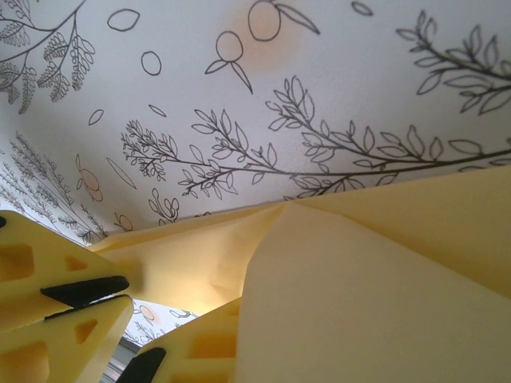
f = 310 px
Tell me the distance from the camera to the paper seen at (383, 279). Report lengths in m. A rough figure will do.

The distance from the camera to the paper seen at (383, 279) is 0.05 metres.

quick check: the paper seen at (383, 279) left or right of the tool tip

In the photo, the paper seen at (383, 279) is found to the right of the gripper.

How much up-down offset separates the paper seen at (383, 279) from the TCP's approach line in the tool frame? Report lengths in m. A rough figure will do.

Looking through the wrist camera, the vertical separation between the gripper's forward line and the paper seen at (383, 279) is 0.04 metres up.

